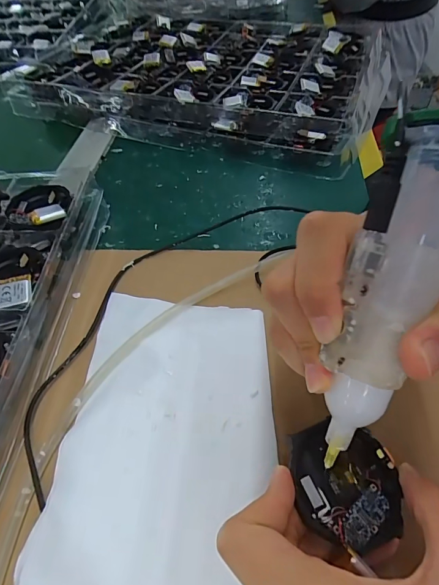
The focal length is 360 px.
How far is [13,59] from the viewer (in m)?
0.561

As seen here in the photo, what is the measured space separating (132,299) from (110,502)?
12.9cm

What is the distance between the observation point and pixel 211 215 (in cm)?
32.8

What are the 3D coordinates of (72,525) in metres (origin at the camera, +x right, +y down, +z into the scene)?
(-0.069, 0.109, 0.172)

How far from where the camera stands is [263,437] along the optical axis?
0.631ft

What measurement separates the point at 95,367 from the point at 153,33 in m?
0.541

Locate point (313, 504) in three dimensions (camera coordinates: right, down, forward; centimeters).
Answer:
(4.1, 9.2, 15.6)

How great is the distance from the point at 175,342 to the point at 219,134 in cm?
24.9

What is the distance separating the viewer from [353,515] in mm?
149

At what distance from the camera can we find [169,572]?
163 mm

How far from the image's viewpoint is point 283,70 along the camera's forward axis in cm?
43.4

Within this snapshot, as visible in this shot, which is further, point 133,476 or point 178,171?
point 178,171

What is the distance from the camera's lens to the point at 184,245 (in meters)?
0.297

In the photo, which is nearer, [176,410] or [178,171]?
[176,410]

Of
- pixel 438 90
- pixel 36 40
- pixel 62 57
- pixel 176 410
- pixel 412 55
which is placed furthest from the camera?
pixel 438 90

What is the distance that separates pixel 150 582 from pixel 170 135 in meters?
0.392

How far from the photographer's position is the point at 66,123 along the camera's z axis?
460 millimetres

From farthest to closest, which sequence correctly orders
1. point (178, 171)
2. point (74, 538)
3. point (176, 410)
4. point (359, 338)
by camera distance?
1. point (178, 171)
2. point (176, 410)
3. point (74, 538)
4. point (359, 338)

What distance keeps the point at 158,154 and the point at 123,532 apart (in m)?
0.350

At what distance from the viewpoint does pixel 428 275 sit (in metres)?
0.125

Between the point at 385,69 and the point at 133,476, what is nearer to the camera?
the point at 133,476

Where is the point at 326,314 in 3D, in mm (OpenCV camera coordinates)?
(38, 8, 127)

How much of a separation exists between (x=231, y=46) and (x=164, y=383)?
488mm
